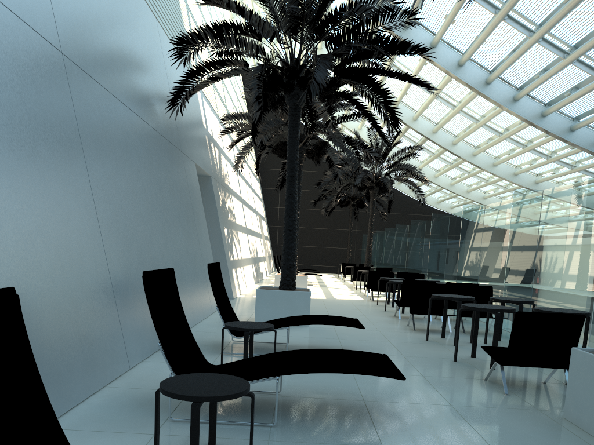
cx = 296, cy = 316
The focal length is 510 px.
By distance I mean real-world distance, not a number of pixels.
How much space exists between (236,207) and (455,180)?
13777 millimetres

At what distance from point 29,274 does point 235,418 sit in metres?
1.91

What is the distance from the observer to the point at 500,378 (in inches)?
235

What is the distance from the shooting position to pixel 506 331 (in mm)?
9173

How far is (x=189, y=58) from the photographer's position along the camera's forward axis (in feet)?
29.4

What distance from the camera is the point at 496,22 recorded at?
39.2ft

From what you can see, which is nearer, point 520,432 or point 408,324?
point 520,432

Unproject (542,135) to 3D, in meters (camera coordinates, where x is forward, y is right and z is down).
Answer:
(17.07, 8.27, -6.12)

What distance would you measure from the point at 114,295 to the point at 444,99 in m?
16.2

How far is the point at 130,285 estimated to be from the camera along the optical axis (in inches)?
233

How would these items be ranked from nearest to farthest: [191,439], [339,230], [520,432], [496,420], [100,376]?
[191,439]
[520,432]
[496,420]
[100,376]
[339,230]

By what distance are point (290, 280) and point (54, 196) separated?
18.4 ft

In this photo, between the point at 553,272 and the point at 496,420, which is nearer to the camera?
the point at 496,420

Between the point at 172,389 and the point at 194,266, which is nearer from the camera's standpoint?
the point at 172,389

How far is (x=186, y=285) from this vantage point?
8.60 metres

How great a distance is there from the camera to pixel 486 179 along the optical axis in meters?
24.0

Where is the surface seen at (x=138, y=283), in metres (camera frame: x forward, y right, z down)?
(6.19, -1.94, -0.41)

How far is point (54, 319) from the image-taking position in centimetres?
405

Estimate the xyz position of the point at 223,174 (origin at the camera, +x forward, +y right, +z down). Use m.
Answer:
(15.76, -2.29, -4.42)

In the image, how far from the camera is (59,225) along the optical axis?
440 centimetres

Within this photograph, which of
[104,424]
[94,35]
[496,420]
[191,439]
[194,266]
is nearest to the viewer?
[191,439]

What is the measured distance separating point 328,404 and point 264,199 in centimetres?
3044

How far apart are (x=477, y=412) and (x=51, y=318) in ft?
12.2
